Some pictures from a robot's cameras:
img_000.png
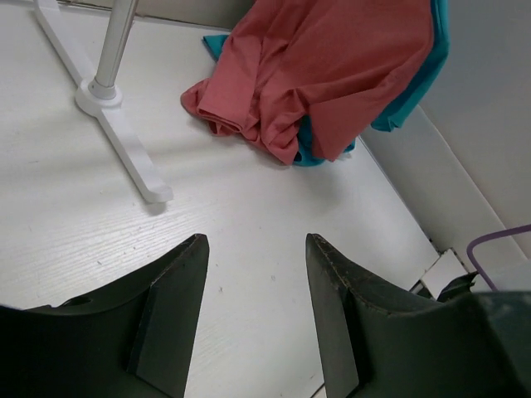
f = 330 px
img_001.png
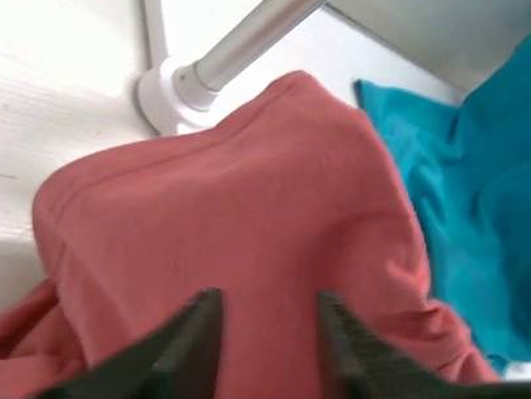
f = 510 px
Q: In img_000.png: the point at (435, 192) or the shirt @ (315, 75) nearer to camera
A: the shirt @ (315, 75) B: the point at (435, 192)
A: A: the shirt @ (315, 75)
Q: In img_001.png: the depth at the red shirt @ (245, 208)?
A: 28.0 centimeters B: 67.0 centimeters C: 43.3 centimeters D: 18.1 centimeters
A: D: 18.1 centimeters
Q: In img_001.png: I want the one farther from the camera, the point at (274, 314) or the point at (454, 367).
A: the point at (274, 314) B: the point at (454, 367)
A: A: the point at (274, 314)
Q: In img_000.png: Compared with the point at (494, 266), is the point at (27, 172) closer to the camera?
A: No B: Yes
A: B: Yes
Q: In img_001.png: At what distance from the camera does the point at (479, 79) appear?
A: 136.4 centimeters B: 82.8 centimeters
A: B: 82.8 centimeters
